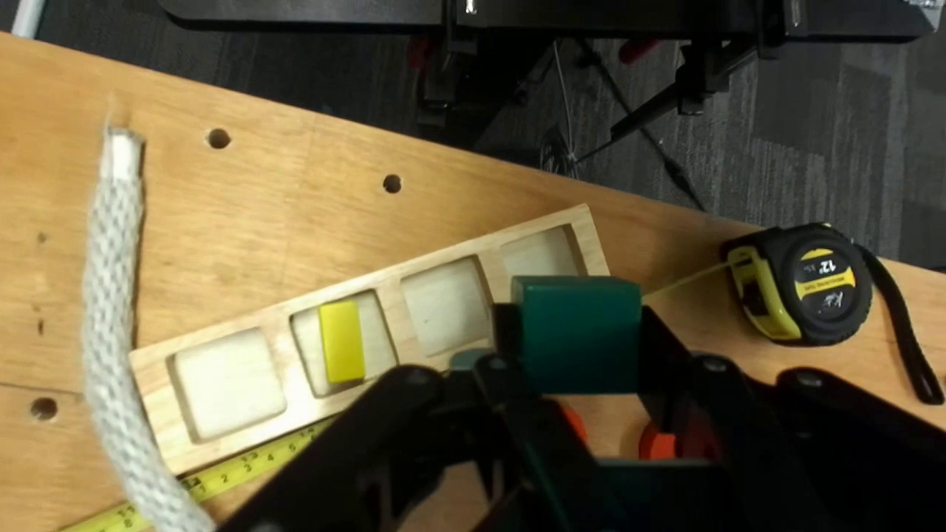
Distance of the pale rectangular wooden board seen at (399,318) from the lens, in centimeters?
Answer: Looks like 24.5 cm.
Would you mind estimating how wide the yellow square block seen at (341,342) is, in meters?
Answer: About 0.016 m.
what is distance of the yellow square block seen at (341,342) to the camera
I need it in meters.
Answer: Around 0.222 m.
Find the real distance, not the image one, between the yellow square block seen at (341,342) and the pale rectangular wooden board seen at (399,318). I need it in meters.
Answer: Roughly 0.032 m in a straight line.
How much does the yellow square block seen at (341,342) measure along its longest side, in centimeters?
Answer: Looks like 3.3 cm.
